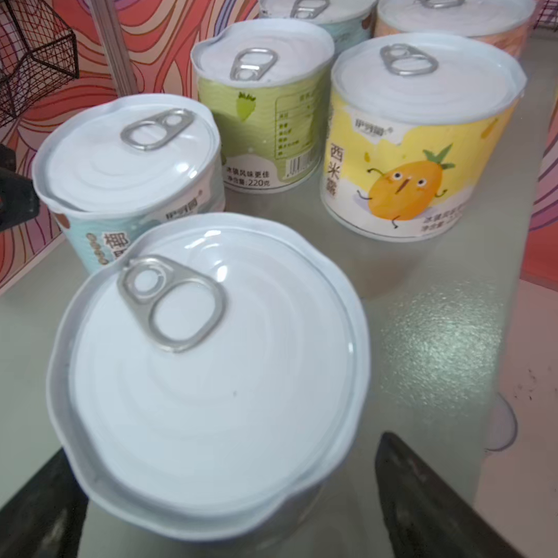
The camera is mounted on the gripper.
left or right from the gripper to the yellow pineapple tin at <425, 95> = right
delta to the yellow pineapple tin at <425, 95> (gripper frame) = right: 8.4 cm; up: 7.7 cm; forward: 9.3 cm
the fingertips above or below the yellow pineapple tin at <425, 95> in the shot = below
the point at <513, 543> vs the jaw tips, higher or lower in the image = lower
